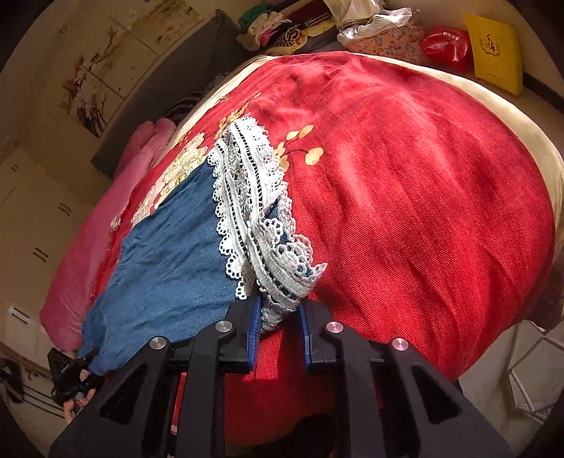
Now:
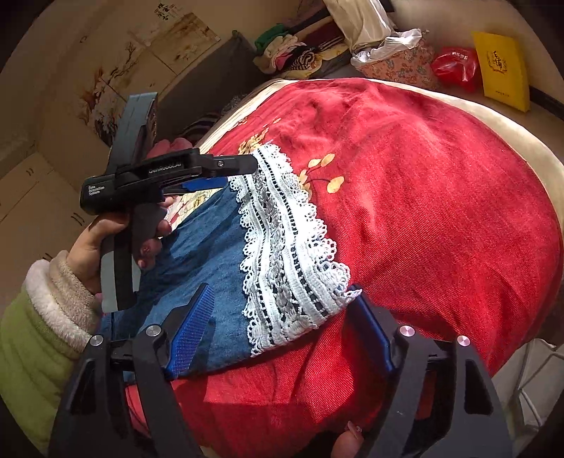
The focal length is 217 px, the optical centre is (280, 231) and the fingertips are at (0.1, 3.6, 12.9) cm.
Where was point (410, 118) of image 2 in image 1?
[394, 89]
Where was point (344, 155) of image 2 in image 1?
[323, 126]
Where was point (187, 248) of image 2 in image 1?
[167, 227]
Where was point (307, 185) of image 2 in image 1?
[284, 157]
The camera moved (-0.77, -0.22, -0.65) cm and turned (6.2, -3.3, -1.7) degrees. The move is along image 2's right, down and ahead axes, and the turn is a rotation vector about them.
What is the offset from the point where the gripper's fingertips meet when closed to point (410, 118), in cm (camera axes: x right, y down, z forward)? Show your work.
In image 1: (394, 89)
Lens distortion: too large to triangulate
Depth by eye ≈ 14.4 cm
Right of the camera ≈ 11.4 cm
Down from the camera ≈ -9.9 cm
Offset = (right, down, depth) - fingertips = (11.4, -9.9, 14.4) - (0.1, 3.6, 12.9) = (11.3, -13.5, 1.5) cm
Would closing now pinch that exact spot? no
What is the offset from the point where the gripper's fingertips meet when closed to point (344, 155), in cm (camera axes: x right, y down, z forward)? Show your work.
In image 1: (323, 126)
Lens distortion: too large to triangulate
Depth by eye ≈ 17.0 cm
Right of the camera ≈ 5.5 cm
Down from the camera ≈ -6.4 cm
Offset = (right, down, depth) - fingertips = (5.5, -6.4, 17.0) - (0.1, 3.6, 12.9) = (5.4, -10.0, 4.1) cm
Would closing now pinch that exact spot? no
